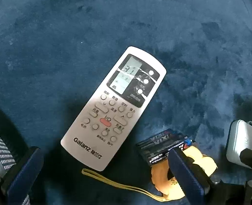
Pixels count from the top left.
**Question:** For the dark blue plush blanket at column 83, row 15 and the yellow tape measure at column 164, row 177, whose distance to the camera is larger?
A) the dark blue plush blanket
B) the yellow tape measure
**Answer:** A

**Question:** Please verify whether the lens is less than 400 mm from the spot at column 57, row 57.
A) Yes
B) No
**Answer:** A

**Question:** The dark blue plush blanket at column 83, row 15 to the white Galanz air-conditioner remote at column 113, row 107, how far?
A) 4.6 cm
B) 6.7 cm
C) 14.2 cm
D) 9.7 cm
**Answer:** C

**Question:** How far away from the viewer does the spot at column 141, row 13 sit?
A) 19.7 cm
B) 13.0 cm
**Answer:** A

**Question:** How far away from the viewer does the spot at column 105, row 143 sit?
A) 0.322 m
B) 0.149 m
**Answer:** B

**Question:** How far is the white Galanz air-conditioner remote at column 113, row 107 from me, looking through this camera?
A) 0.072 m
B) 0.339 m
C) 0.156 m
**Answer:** C

